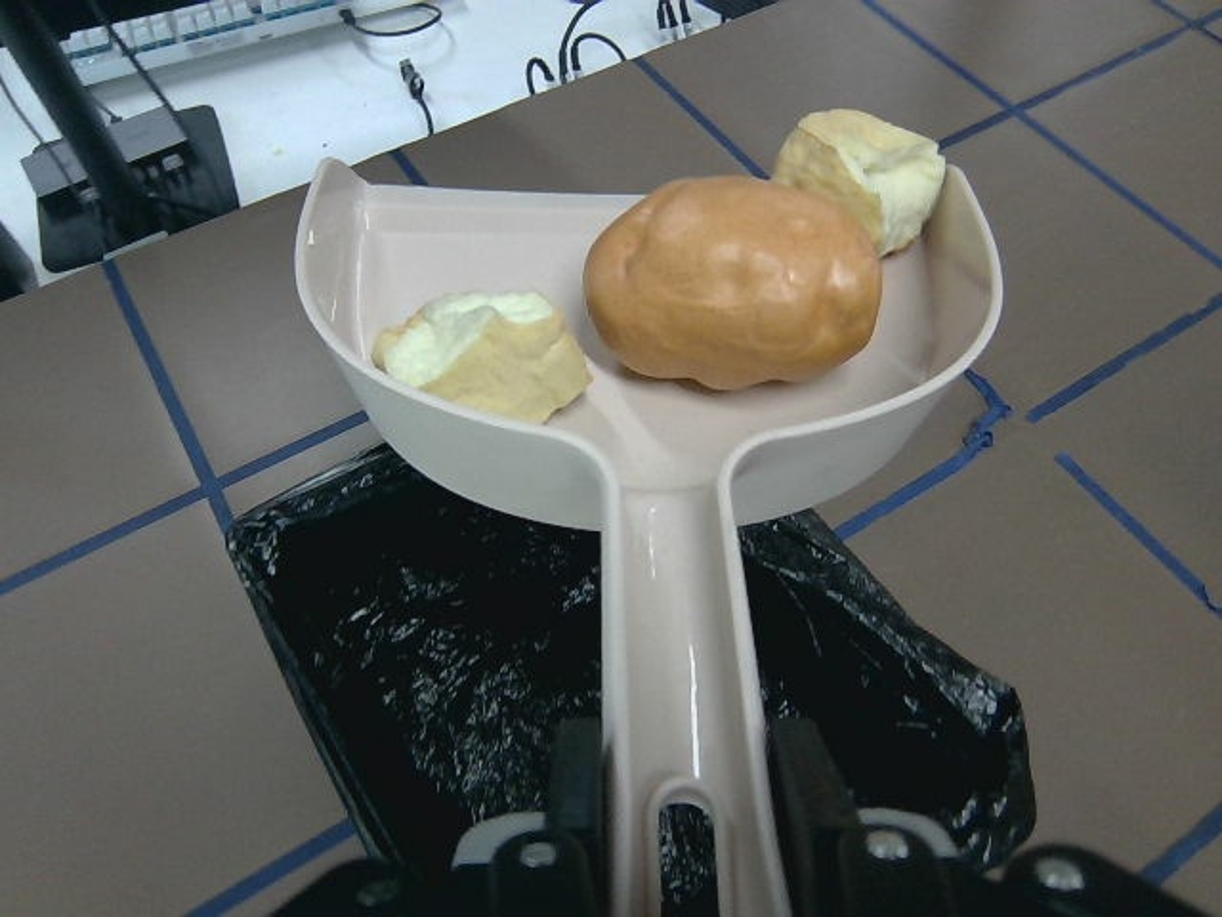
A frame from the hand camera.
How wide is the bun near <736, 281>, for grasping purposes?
Something like 0.076 m.
